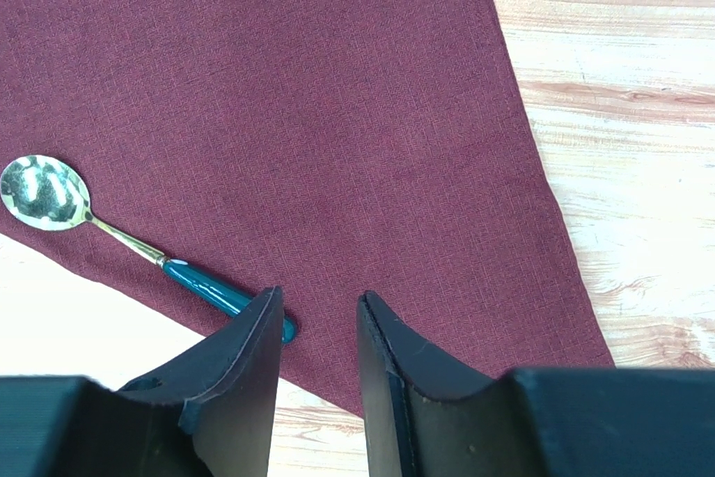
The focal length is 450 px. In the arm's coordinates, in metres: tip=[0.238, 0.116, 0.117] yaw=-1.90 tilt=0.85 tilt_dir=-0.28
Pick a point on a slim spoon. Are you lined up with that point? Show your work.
Slim spoon: at (44, 193)
Spot straight below the gripper: (331, 273)
Offset right in the picture ≈ -0.162 m
Offset up in the picture ≈ 0.047 m
Picture right, in the arm's axes = (cos(yaw), sin(yaw)) = (cos(-1.90), sin(-1.90)) = (-0.323, -0.946)
Picture up, in the arm's axes = (-sin(yaw), cos(yaw)) = (0.946, -0.323)
Move = offset right × picture right + offset up × picture up = -0.162 × (-0.323, -0.946) + 0.047 × (0.946, -0.323) = (0.097, 0.138) m
Goal = tip + move = (0.238, 0.116) + (0.097, 0.138) = (0.335, 0.254) m
Distance to move = √(0.097² + 0.138²) = 0.169 m
Lined up (within 0.02 m)? 0.169 ≥ 0.02, so no
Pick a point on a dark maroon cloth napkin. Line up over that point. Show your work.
Dark maroon cloth napkin: at (292, 136)
Spot straight below the gripper: (331, 273)
Offset right in the picture ≈ -0.021 m
Offset up in the picture ≈ 0.076 m
Picture right, in the arm's axes = (cos(yaw), sin(yaw)) = (cos(-1.90), sin(-1.90)) = (-0.323, -0.946)
Picture up, in the arm's axes = (-sin(yaw), cos(yaw)) = (0.946, -0.323)
Move = offset right × picture right + offset up × picture up = -0.021 × (-0.323, -0.946) + 0.076 × (0.946, -0.323) = (0.079, -0.005) m
Goal = tip + move = (0.238, 0.116) + (0.079, -0.005) = (0.317, 0.111) m
Distance to move = √(0.079² + (-0.005)²) = 0.079 m
Lined up before moving (within 0.02 m)? 0.079 ≥ 0.02, so no
